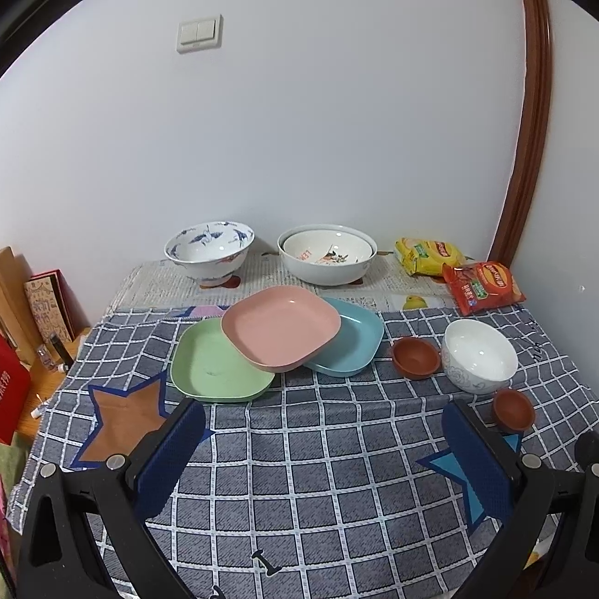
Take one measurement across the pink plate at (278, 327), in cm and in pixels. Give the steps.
Actual span ≈ 13.3 cm
Opposite edges: (243, 355), (315, 294)
Span in the image = √((315 − 243)² + (355 − 294)²) = 94 px
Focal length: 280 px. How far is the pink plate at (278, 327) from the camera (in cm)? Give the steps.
Depth = focal length × actual span / span in the image = 280 × 13.3 / 94 = 39.6 cm
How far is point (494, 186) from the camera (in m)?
0.61
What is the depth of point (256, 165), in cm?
51.7
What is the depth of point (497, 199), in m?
0.63
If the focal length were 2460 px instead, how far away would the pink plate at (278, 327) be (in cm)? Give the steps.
Depth = focal length × actual span / span in the image = 2460 × 13.3 / 94 = 348.1 cm
